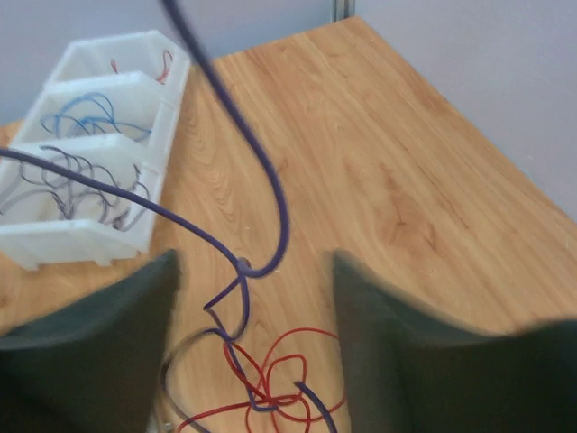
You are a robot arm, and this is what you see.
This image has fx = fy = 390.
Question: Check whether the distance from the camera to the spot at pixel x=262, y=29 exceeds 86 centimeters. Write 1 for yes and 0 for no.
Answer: 0

